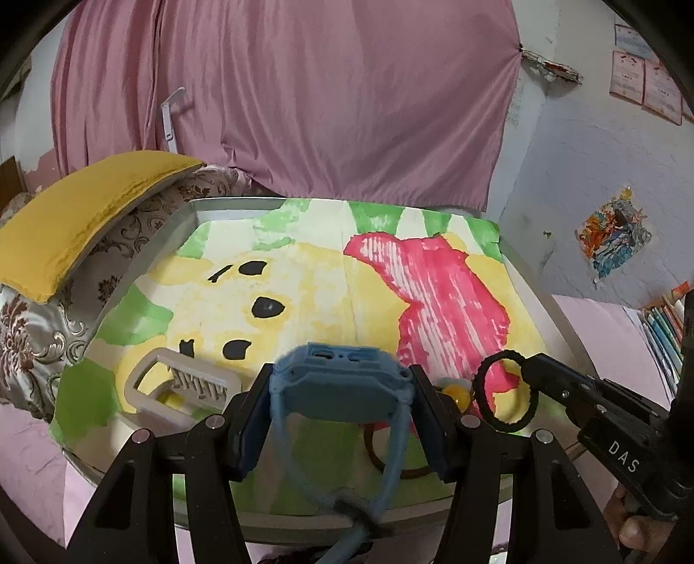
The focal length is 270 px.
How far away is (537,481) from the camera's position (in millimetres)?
44

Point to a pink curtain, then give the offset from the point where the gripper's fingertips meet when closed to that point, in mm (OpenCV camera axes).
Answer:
(282, 95), offset (-247, -882, 702)

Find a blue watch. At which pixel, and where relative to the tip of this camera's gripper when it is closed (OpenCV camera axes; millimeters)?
(342, 382), offset (0, -5, -35)

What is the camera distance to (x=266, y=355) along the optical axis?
0.506ft

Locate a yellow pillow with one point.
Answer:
[78,216]

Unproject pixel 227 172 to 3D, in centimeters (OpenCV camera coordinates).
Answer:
(-40.6, -45.4, 79.4)

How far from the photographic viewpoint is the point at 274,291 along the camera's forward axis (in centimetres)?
19.3

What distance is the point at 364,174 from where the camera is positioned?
3.683 feet

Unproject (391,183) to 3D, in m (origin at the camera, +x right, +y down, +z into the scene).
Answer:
(0.226, -0.560, 1.156)

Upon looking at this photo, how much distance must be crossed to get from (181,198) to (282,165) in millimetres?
654

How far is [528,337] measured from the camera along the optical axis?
200 millimetres

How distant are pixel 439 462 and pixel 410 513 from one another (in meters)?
0.067

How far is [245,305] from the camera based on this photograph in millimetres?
180

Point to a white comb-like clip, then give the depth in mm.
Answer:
(182, 385), 120 mm

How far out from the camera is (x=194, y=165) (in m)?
0.591

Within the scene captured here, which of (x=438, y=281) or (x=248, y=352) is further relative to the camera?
(x=438, y=281)

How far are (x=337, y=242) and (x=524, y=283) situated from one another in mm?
198

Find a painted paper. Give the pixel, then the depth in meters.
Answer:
(347, 282), 0.213 meters

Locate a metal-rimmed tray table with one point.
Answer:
(173, 226)

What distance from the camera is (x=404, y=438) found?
0.089m

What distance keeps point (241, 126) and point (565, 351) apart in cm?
127.3

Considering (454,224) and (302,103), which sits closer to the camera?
(454,224)
